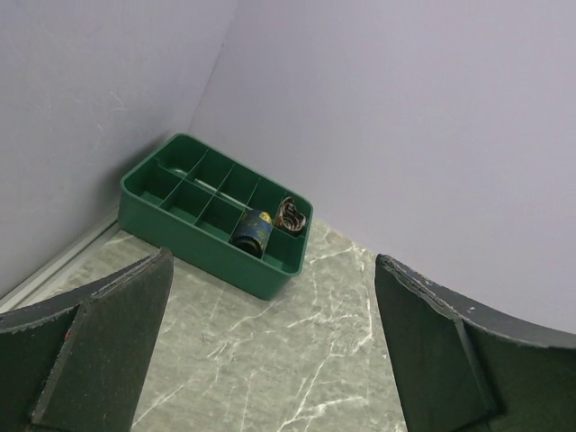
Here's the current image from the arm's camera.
### Between the surface at (153, 210) and the surface at (472, 384), which is further from where the shot was taken?
The surface at (153, 210)

### Give me the depth of the surface at (61, 385). Give it in cm.
Roughly 7.8 centimeters

### How far is the surface at (481, 68) beyond the surface at (176, 16) as seen from the camera, in cm?
Roughly 15.1 centimeters

### Give the 3D distance separating the surface at (153, 210) and the surface at (157, 134). Give it in cm.
Roughly 19.1 centimeters

### distance camera the surface at (238, 245)
Give it in cm.
Roughly 55.6 centimeters

